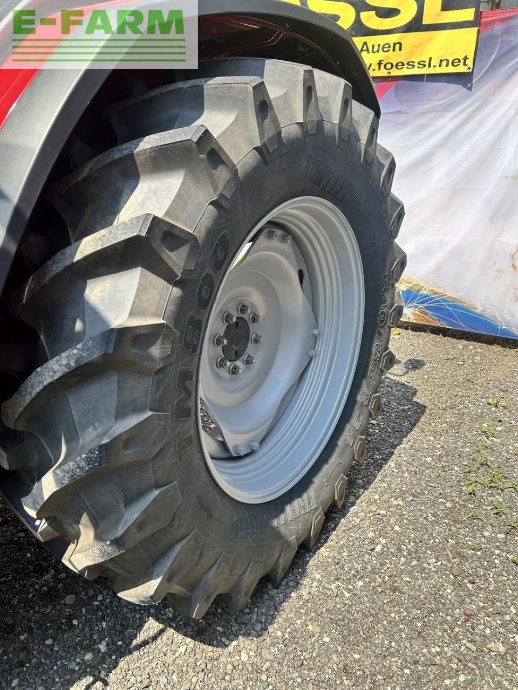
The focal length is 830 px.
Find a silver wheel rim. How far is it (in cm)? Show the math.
Position in the image: (289, 352)
Endpoints: (244, 501), (316, 197)
Size in the image = √((316 − 244)² + (501 − 197)²) = 312 px
True size ≈ 99.7 cm
Depth = focal length × true size ÷ size in the image = 830 × 99.7 ÷ 312 = 265.2 cm
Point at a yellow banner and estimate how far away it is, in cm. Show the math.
Position in the image: (419, 52)
Endpoints: (361, 55), (473, 49)
Size in the image = √((473 − 361)² + (55 − 49)²) = 112 px
True size ≈ 53.4 cm
Depth = focal length × true size ÷ size in the image = 830 × 53.4 ÷ 112 = 395.7 cm
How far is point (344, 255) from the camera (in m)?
2.641
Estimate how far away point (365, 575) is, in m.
2.469
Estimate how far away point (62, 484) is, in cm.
180.2
